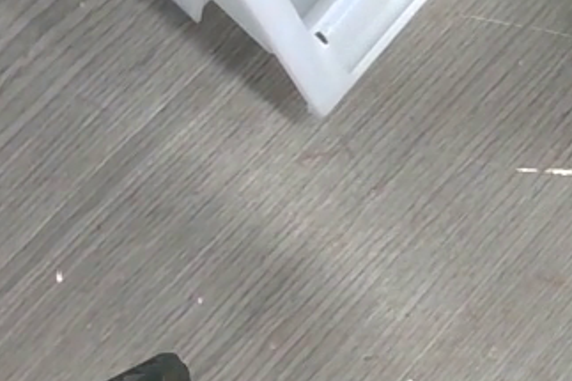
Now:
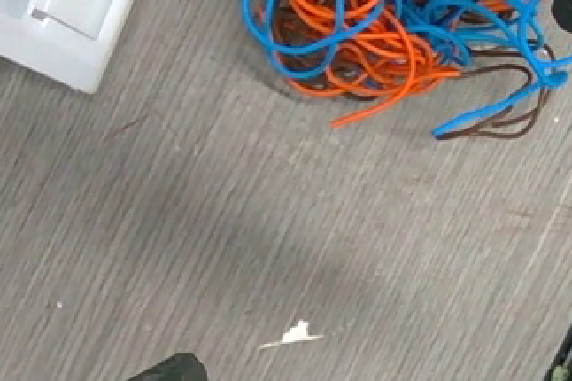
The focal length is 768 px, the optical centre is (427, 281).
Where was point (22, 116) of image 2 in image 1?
[230, 115]
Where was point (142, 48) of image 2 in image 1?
[355, 91]
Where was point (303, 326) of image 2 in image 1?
out of view
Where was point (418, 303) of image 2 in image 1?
out of view
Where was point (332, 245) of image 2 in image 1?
[459, 317]
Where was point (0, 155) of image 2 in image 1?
[198, 145]
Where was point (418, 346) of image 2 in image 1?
out of view
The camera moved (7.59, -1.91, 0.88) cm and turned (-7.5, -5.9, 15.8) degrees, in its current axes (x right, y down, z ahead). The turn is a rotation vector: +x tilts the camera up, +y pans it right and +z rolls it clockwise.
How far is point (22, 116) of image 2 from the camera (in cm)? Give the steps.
In image 1: (230, 115)
Lens distortion: small
Corrected for the turn = (230, 115) rotated by (7.5, 5.9, -15.8) degrees = (255, 63)
Disparity in x = 255 - 22 = 233 px
Pixels from centre = 255 - 427 = -172 px
Depth = (focal length * move right - pixels from centre * move ahead) / disparity = (768 * 7.59 - (-172) * 0.88) / 233 = (5829.12 - (-151.36)) / 233 = 5980.48 / 233 = 25.7 cm
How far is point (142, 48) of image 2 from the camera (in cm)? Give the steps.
In image 1: (355, 91)
Lens distortion: small
Corrected for the turn = (355, 91) rotated by (7.5, 5.9, -15.8) degrees = (367, 1)
Disparity in x = 367 - 142 = 225 px
Pixels from centre = 367 - 427 = -60 px
Depth = (focal length * move right - pixels from centre * move ahead) / disparity = (768 * 7.59 - (-60) * 0.88) / 225 = (5829.12 - (-52.8)) / 225 = 5881.92 / 225 = 26.1 cm
